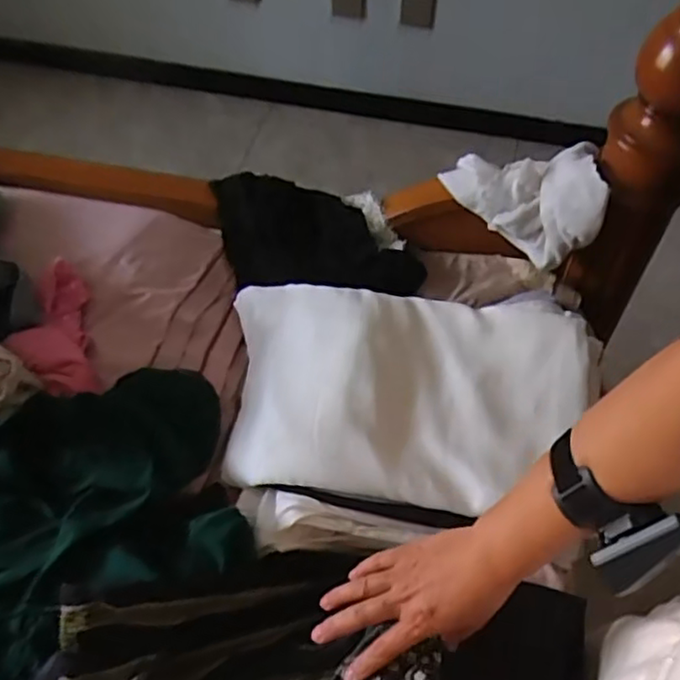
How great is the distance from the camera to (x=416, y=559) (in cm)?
52.6

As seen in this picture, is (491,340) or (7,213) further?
(7,213)

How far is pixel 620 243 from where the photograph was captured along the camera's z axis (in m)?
0.818

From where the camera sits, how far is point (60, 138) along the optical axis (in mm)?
2010

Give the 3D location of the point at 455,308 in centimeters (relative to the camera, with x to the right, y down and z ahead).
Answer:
(13.2, -3.4, 73.2)

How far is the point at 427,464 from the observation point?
2.142 ft

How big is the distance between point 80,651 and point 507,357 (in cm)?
49.0

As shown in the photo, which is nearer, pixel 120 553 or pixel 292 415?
pixel 120 553

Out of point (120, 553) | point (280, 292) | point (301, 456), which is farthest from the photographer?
point (280, 292)

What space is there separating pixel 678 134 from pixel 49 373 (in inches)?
27.77

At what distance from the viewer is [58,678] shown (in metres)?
0.538

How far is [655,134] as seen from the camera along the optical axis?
2.299ft

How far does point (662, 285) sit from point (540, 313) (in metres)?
0.882

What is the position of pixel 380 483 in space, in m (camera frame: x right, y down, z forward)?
(0.042, 0.145, 0.648)

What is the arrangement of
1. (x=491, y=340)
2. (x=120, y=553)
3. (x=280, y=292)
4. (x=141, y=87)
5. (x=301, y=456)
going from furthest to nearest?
(x=141, y=87)
(x=280, y=292)
(x=491, y=340)
(x=301, y=456)
(x=120, y=553)

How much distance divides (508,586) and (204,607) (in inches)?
10.32

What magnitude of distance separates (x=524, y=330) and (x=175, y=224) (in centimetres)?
46.1

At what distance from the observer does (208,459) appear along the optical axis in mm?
732

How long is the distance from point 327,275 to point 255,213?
14.2 cm

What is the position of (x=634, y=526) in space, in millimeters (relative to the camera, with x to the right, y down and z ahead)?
(194, 123, 409)

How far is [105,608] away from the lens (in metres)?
0.539

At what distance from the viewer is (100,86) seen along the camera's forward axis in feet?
7.404

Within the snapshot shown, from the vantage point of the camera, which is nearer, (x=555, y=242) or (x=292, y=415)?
(x=292, y=415)
